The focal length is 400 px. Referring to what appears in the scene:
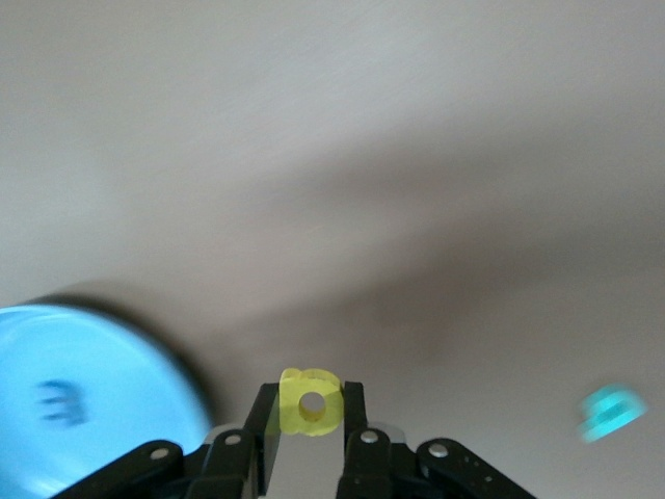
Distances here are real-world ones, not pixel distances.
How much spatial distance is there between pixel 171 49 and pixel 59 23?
0.209ft

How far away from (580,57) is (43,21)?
28.4 cm

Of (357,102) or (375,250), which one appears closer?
(357,102)

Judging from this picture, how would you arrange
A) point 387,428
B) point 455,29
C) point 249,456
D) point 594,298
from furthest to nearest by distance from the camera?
point 387,428 > point 594,298 > point 455,29 > point 249,456

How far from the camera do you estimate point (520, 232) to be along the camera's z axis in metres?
0.23

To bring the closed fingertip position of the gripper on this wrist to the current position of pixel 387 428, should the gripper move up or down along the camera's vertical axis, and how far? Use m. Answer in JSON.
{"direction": "down", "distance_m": 0.055}

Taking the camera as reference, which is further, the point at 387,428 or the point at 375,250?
the point at 387,428

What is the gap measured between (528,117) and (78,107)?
25.2cm

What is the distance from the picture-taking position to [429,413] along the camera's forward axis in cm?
26.9

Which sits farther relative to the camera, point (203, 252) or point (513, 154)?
point (203, 252)

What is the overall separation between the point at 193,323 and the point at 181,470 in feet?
0.55

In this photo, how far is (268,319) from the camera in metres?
0.26

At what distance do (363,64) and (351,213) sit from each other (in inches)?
3.13

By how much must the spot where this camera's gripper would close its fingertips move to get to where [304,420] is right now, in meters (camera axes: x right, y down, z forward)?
(-0.001, 0.000, -0.015)

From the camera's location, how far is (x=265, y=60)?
8.44 inches

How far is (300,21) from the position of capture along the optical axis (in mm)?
207

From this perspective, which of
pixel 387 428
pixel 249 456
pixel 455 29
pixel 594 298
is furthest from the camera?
pixel 387 428

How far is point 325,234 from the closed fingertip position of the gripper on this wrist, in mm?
106

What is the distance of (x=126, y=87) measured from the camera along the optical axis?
22.6 cm

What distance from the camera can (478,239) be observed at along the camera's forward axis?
0.23 metres

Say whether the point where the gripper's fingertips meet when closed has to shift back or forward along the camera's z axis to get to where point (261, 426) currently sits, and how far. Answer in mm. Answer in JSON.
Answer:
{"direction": "back", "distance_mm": 36}

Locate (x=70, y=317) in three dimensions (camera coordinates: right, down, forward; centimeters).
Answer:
(-17.6, 4.2, 26.5)

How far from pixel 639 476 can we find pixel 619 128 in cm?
23.0

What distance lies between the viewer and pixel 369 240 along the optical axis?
0.24 m

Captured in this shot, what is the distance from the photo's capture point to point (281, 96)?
21.9 cm

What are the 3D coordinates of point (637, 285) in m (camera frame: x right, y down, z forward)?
(0.174, 0.018, 0.230)

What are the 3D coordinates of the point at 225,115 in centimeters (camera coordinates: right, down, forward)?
(-6.1, -7.7, 22.5)
